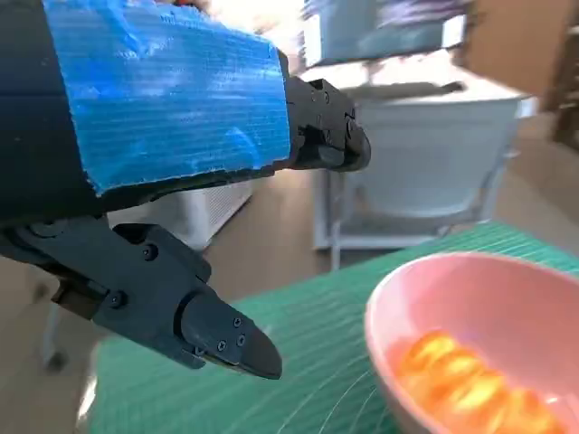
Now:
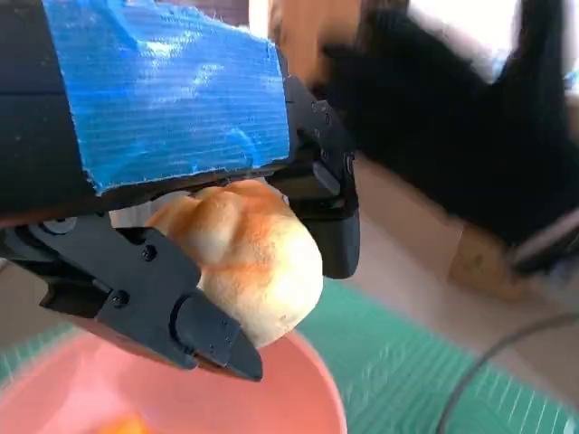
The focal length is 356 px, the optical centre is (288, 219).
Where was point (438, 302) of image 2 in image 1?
out of view
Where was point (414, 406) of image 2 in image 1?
out of view
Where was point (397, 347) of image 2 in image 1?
out of view
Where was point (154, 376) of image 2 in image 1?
[448, 318]
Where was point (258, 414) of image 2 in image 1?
[551, 371]
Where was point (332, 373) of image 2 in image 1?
out of view
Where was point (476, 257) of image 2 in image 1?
out of view
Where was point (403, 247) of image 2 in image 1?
out of view
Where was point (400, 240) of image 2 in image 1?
out of view
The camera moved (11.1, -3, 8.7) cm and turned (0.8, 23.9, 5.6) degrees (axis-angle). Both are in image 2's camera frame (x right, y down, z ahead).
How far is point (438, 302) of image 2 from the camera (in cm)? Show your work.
Match in image 1: out of view, so can't triangulate
Depth ≈ 147.7 cm
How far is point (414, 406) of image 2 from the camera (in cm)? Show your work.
Match in image 1: out of view, so can't triangulate
Depth ≈ 30.0 cm
